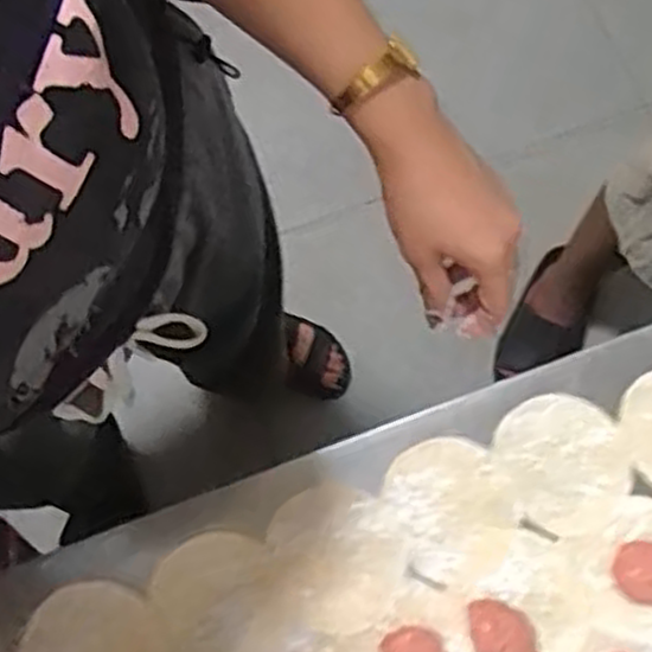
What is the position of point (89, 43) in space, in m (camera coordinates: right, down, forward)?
(-0.059, -0.071, 0.225)

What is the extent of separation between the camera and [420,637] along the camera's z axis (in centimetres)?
51.1

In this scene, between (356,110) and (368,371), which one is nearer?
(356,110)

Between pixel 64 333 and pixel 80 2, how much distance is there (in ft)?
0.336

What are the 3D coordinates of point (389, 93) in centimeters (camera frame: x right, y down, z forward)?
(3.2, -11.9, 46.2)

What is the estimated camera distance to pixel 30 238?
23.3 cm

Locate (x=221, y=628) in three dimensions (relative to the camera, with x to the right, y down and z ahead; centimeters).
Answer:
(-6.1, 17.6, 51.6)

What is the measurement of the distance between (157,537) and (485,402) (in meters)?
0.216

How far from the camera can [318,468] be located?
54.6 centimetres

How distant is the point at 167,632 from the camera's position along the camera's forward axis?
51.2cm

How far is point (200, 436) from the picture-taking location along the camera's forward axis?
1419 millimetres

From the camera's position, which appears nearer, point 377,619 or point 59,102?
point 59,102

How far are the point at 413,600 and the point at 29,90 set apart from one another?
39.5 centimetres

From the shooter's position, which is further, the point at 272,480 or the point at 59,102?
the point at 272,480

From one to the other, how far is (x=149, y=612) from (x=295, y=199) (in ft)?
3.201

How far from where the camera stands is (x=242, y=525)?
53.3 centimetres

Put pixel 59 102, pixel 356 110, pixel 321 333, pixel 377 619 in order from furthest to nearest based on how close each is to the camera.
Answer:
pixel 321 333
pixel 377 619
pixel 356 110
pixel 59 102

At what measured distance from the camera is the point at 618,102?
1522 mm

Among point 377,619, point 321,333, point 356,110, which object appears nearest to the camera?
point 356,110

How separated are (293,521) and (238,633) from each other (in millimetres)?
72

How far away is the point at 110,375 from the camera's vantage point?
0.480 meters

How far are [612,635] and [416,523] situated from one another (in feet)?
0.423

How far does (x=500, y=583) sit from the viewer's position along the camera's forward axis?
52.7 cm
